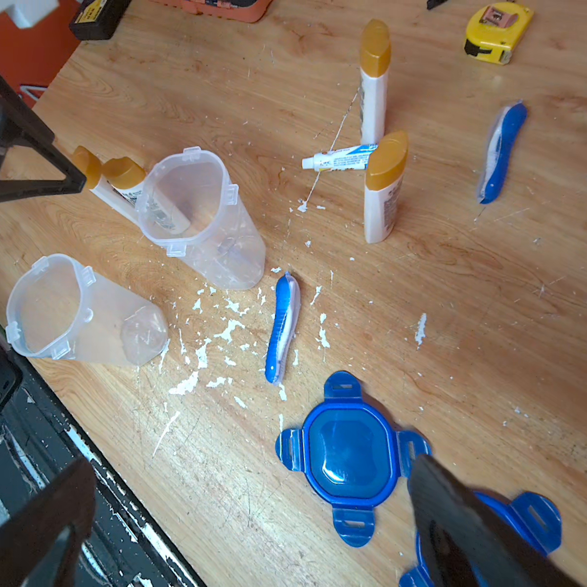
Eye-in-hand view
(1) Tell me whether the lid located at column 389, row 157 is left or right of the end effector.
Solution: right
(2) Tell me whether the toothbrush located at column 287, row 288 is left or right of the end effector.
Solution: right
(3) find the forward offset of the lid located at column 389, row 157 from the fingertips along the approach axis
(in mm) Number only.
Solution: 191
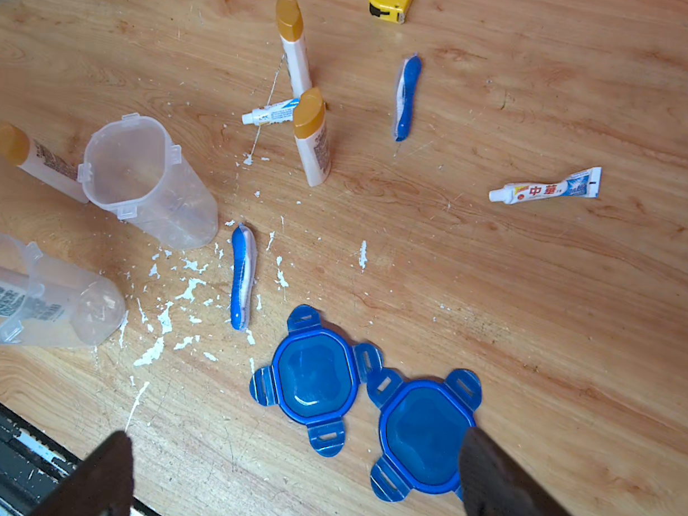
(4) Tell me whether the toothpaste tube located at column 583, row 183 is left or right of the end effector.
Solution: right
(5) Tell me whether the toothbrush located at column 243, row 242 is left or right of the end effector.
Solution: left
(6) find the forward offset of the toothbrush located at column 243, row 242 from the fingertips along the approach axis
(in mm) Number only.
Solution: 300
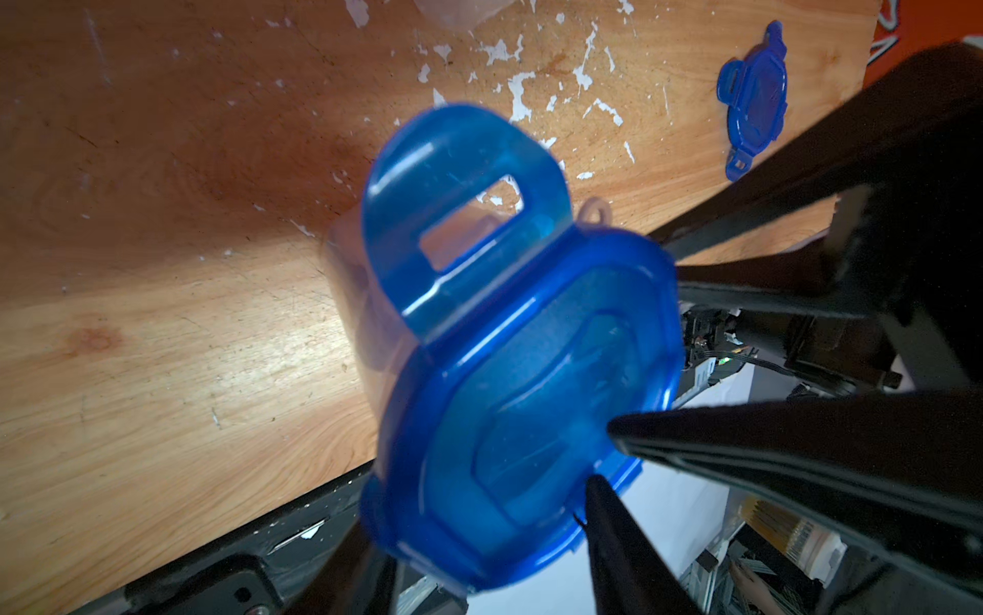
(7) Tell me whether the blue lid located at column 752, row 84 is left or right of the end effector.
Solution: right
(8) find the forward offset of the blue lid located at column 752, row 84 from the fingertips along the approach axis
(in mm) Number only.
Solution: 292
